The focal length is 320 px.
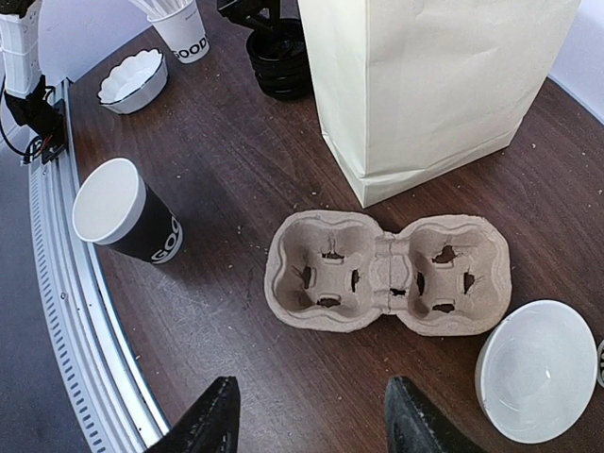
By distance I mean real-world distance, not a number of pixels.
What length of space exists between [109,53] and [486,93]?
86.6 centimetres

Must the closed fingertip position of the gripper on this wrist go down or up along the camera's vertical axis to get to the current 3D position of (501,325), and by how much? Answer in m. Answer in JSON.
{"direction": "down", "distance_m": 0.023}

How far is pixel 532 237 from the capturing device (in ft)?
0.949

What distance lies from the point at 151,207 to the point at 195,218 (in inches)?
3.24

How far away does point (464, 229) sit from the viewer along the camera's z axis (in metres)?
0.262

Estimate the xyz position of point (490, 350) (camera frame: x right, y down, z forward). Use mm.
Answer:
(139, 96, 202)

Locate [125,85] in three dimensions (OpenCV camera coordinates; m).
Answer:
(-0.335, -0.257, 0.490)

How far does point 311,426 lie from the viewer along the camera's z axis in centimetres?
25.4

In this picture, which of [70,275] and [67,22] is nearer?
[70,275]

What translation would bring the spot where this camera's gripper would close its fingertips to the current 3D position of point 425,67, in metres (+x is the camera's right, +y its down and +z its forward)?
(0.070, -0.150, 0.078)

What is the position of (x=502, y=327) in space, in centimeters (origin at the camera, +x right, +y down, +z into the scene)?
(15.0, 8.0, 20.6)

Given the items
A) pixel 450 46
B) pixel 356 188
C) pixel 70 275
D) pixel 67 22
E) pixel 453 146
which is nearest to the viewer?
pixel 450 46

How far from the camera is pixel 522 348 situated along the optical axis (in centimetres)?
23.4

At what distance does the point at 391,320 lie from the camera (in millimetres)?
284

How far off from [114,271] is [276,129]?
0.904 ft

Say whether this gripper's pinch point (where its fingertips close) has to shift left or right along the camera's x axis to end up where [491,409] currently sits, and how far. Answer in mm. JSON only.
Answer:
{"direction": "right", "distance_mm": 137}

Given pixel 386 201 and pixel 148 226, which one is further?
pixel 386 201

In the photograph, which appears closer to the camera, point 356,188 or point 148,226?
point 148,226

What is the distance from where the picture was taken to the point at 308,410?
26.1 cm

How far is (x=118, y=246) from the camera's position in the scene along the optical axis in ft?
0.865

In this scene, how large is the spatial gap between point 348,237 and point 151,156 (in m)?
0.309

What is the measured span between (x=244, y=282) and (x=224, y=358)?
8.1cm

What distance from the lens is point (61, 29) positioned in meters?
0.512

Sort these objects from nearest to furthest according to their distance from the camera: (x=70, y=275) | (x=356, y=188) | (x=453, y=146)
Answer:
(x=453, y=146) < (x=356, y=188) < (x=70, y=275)

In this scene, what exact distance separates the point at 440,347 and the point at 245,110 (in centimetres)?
37.6

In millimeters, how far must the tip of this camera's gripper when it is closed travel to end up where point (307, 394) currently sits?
203

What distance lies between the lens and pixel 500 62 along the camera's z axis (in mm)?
182
